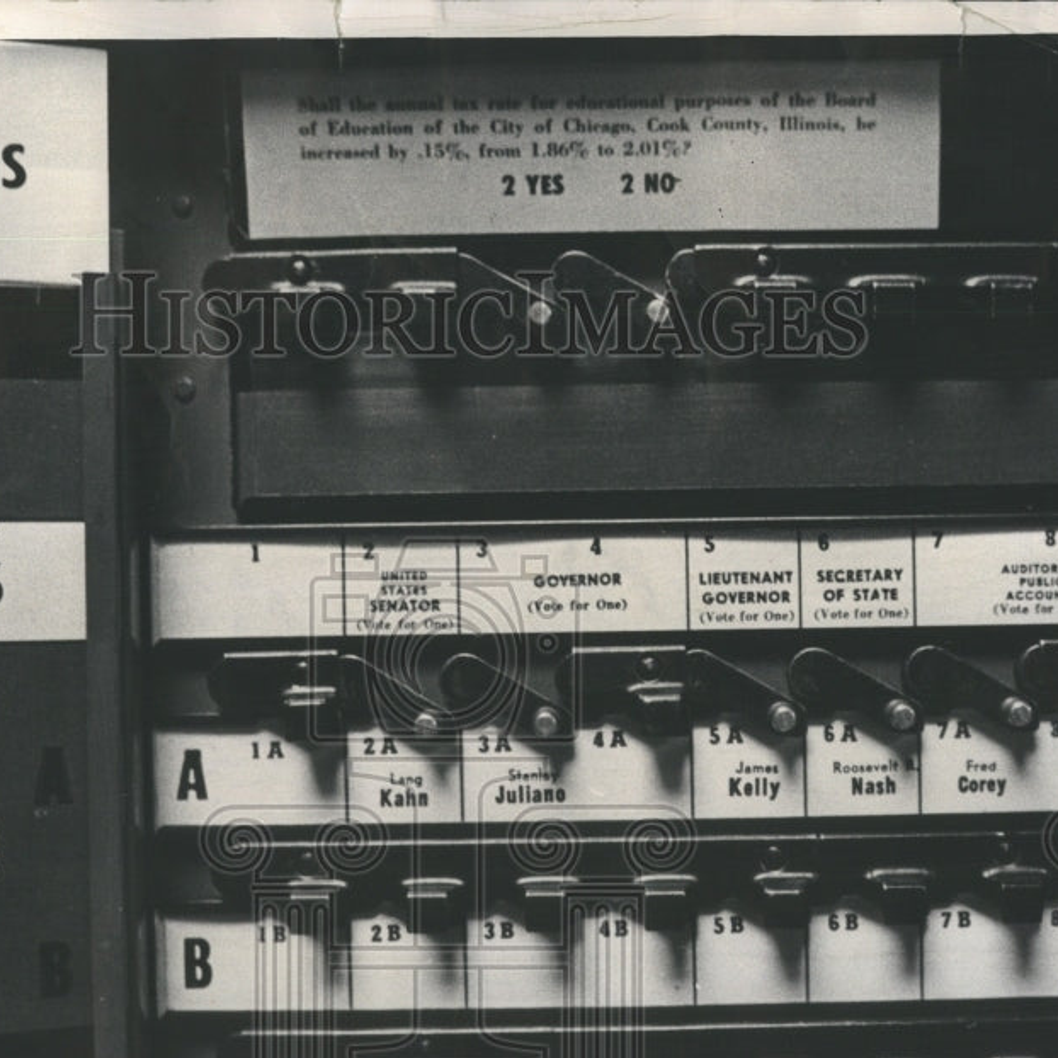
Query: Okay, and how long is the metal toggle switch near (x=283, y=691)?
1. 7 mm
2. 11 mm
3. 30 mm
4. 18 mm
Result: 3. 30 mm
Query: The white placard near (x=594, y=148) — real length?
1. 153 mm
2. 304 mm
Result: 1. 153 mm
